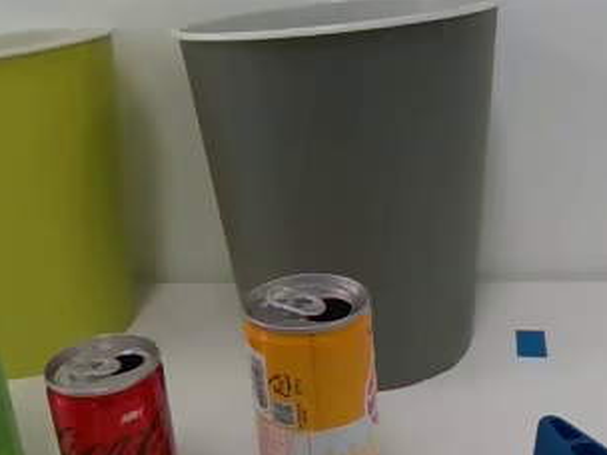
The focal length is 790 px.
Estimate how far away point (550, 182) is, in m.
0.60
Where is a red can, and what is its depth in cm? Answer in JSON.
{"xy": [110, 412], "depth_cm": 32.6}
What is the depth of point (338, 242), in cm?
45.9
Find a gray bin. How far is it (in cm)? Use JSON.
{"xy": [372, 142], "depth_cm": 43.2}
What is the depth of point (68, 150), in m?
0.53
